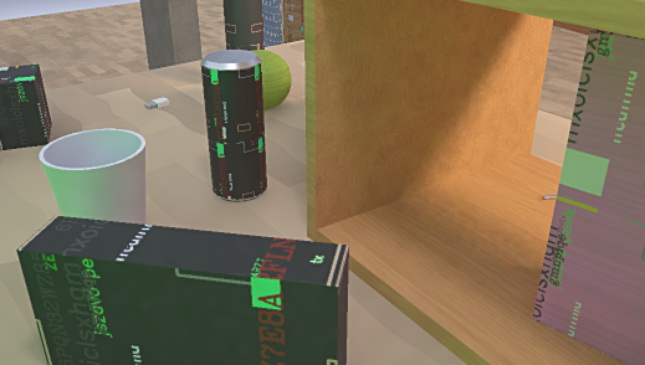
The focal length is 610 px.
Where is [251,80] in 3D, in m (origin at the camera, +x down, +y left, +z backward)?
(-0.088, 0.061, -0.529)

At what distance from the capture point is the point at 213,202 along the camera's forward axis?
1.896 ft

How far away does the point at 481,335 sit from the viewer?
39.5 cm

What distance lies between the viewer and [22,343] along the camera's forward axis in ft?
1.330

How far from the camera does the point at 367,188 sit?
52.5 centimetres

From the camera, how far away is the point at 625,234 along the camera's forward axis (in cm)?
34.6

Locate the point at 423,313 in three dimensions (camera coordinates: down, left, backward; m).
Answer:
(0.088, -0.068, -0.416)

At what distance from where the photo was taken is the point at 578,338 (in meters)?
0.389

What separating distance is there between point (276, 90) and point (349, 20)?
0.325 meters

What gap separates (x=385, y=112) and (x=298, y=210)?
12.7cm

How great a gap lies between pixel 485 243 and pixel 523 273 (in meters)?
0.044

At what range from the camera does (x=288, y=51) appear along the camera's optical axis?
1.054 meters

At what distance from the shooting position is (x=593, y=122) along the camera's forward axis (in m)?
0.337

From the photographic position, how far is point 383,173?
529mm

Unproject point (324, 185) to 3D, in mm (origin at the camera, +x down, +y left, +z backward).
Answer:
(3, -2, -496)

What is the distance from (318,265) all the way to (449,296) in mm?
140
